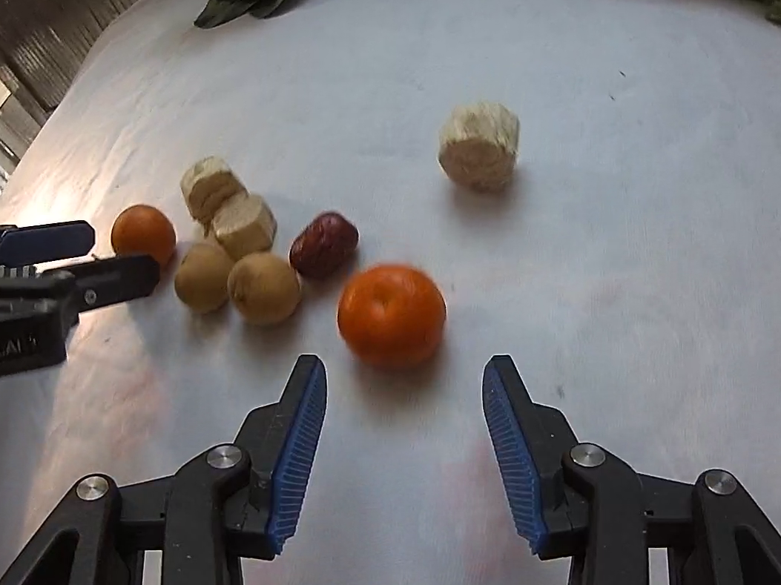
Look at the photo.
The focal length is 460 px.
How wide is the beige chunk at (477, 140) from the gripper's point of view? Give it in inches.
~1.1 in.
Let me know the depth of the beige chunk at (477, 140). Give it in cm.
~15.8 cm.
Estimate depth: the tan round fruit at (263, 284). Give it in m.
~0.153 m.
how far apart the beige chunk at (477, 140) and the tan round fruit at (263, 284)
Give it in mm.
~90 mm.
